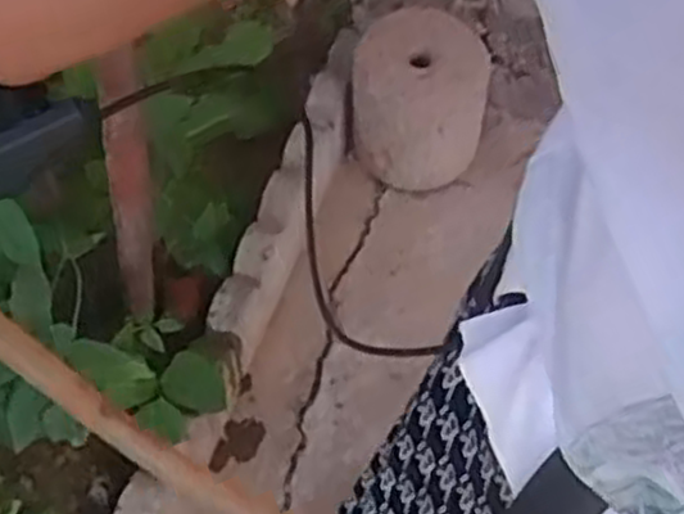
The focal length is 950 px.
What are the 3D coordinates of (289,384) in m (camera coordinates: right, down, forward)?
(-0.077, 0.187, 1.392)

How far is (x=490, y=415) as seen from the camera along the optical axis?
42.4cm

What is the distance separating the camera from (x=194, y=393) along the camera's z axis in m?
1.218

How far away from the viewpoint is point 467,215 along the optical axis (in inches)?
59.95

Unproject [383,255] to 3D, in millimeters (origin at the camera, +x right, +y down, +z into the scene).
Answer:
(64, -3, 1492)

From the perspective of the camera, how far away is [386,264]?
4.878ft

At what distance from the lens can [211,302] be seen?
50.44 inches

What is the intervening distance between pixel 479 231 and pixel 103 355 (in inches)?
26.05

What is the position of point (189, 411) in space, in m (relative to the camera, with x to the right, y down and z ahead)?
(-0.193, 0.196, 1.204)

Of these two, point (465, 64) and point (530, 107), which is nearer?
point (465, 64)

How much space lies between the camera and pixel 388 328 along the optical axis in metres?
1.430

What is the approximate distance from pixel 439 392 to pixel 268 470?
797mm

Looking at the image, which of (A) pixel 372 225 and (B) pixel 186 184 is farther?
(A) pixel 372 225

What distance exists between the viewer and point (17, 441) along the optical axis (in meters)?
1.087

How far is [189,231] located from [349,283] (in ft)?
0.863

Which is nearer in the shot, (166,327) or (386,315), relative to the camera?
(166,327)

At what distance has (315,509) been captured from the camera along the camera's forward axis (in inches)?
51.48

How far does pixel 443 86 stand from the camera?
4.569 ft

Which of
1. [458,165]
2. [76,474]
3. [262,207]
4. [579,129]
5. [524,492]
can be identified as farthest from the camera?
[458,165]

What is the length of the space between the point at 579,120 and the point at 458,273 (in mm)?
1219

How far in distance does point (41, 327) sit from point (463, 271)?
25.88 inches

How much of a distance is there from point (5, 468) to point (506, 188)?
2.829ft

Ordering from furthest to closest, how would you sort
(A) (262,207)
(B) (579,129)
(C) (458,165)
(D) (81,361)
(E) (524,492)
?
(C) (458,165) > (A) (262,207) > (D) (81,361) > (E) (524,492) > (B) (579,129)
